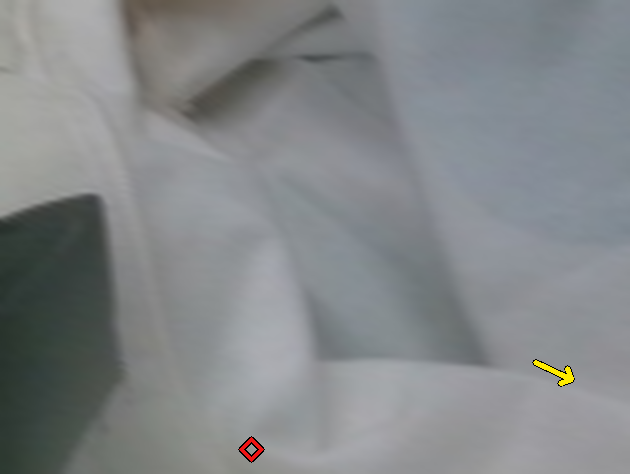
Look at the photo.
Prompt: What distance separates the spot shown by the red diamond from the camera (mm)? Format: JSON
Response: {"result_mm": 148}

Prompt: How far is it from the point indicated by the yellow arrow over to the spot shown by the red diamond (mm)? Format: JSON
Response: {"result_mm": 67}

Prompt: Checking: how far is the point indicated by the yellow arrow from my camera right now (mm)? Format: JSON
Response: {"result_mm": 166}

